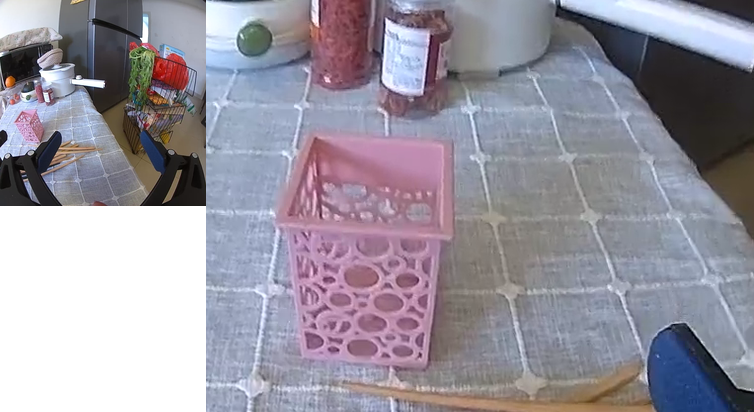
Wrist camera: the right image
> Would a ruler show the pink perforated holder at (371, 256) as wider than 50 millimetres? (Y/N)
Y
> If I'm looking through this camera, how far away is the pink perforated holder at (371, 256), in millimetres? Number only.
268
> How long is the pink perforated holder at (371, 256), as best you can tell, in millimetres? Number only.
120
